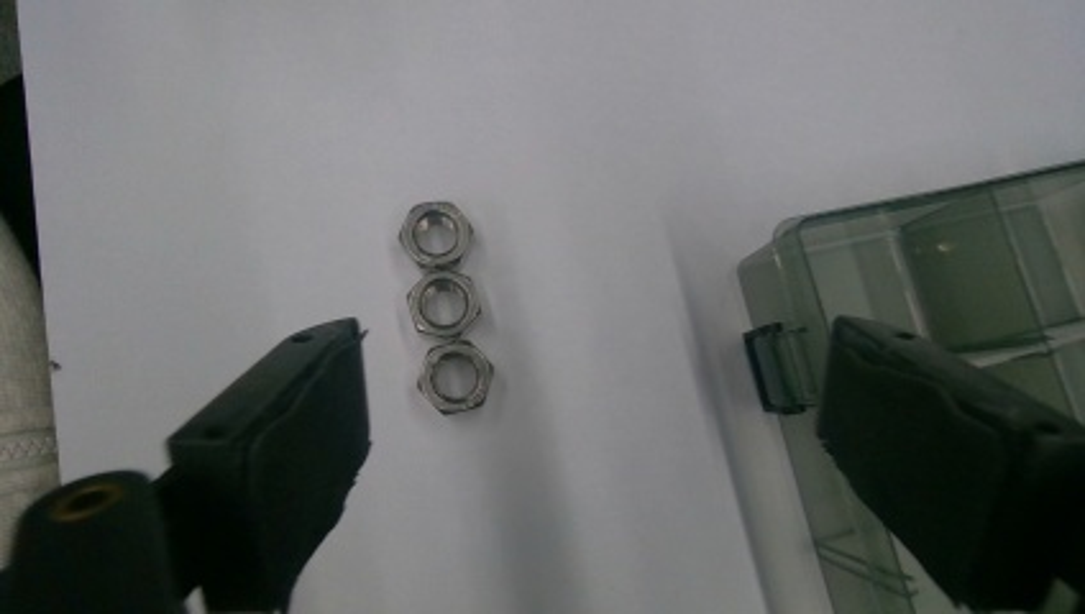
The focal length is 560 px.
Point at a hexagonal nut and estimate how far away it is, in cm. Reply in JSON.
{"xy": [449, 402], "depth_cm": 17.0}
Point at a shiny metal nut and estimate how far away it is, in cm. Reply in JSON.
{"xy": [436, 234], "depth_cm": 18.3}
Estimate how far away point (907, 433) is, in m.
0.073
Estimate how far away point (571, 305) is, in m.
0.185
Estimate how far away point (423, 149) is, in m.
0.188
